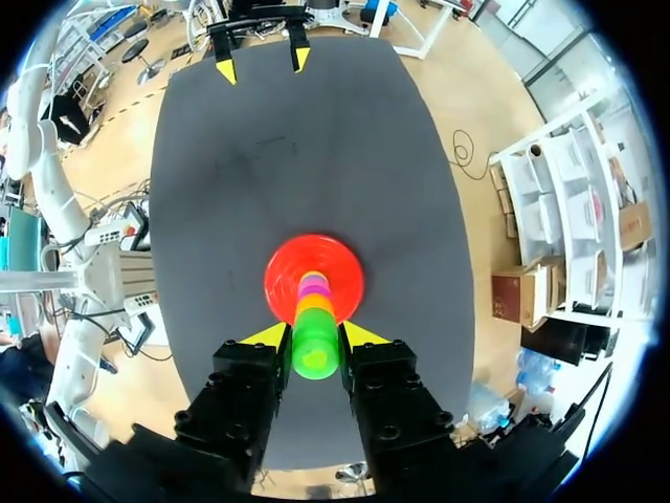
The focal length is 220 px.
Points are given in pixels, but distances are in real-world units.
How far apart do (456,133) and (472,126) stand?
8.75 inches

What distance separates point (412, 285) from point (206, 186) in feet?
1.48

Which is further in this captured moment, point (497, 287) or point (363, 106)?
point (497, 287)

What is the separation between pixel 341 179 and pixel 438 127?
1.25 meters

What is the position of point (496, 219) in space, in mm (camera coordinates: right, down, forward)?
(1186, -175, 1163)

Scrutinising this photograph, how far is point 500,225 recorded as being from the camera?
45.75 inches

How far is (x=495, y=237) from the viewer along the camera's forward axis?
3.794 ft

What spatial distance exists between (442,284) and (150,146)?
1726mm

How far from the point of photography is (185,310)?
377 millimetres

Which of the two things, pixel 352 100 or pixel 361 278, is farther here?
pixel 352 100

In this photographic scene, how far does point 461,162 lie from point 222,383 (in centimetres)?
156.4

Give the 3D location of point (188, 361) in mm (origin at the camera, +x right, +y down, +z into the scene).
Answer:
(-292, 253, 370)

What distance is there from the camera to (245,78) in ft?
1.34

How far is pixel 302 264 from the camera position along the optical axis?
0.37m

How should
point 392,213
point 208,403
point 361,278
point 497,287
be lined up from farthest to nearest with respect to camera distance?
1. point 497,287
2. point 392,213
3. point 361,278
4. point 208,403

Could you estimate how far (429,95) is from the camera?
46.78 inches

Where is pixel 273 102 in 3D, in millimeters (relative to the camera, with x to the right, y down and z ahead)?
(-108, -315, 406)

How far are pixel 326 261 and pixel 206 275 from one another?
9.09 inches

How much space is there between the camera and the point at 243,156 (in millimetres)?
398

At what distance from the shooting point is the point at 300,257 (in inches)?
14.64

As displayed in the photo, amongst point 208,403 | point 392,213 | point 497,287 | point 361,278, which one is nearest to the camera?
point 208,403

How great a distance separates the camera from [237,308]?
0.38 metres

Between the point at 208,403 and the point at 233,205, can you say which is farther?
the point at 233,205
